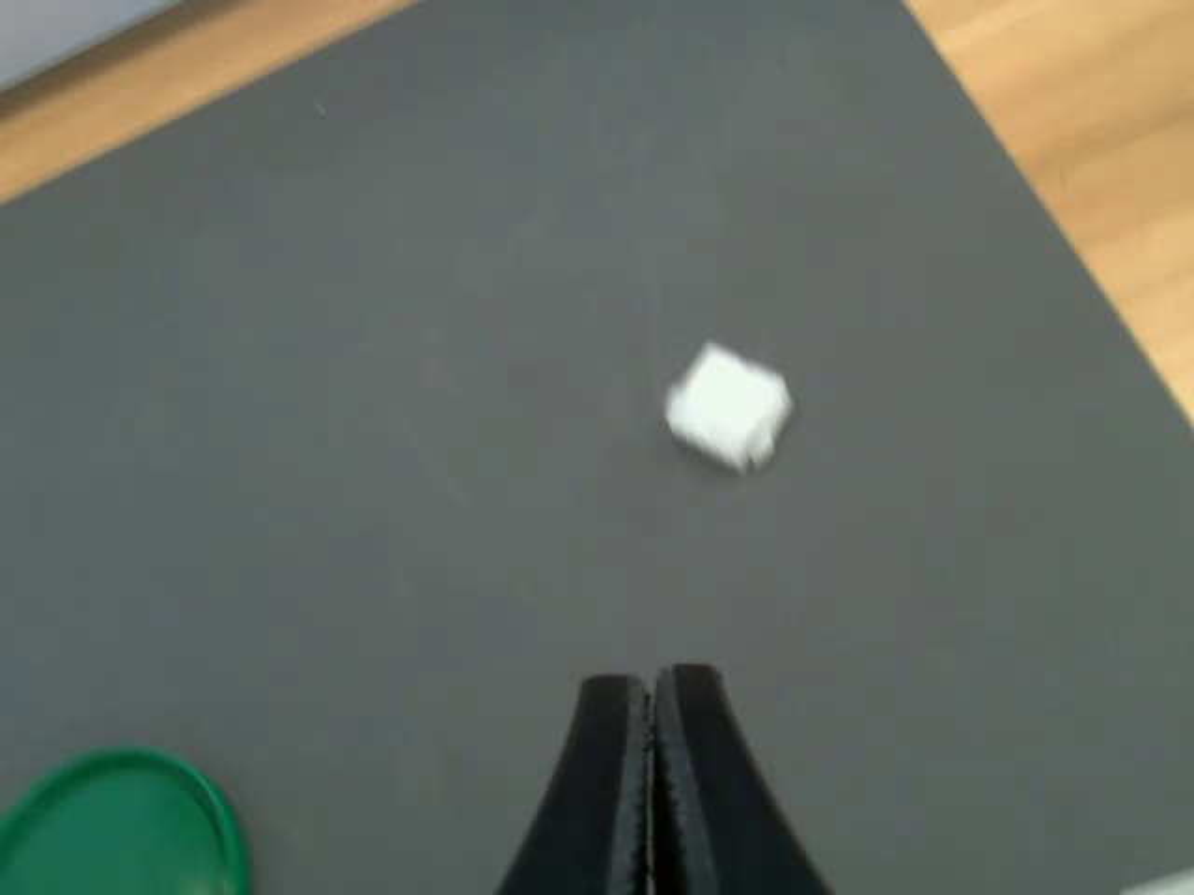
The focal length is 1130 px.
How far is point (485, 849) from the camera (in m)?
0.27
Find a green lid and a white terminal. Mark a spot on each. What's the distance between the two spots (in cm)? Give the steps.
Green lid: pixel (131, 821), depth ≈ 30.3 cm
White terminal: pixel (728, 409), depth ≈ 29.5 cm
Gap across the image ≈ 19.1 cm
Depth gap = 30.3 − 29.5 = 0.8 cm
Total distance = √(gap across the image² + depth gap²) = √(19.1² + 0.8²) = 19.1 cm
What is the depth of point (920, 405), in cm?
29.1
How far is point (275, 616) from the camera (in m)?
0.32
